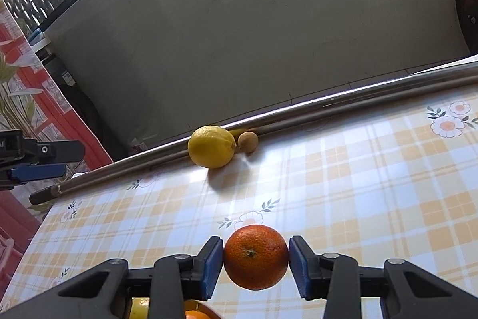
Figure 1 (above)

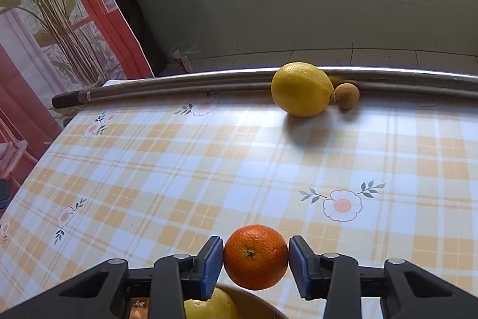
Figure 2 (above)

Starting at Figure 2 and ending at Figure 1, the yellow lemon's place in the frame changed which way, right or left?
left

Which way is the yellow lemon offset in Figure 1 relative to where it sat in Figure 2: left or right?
left

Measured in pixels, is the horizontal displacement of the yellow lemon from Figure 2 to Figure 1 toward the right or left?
left

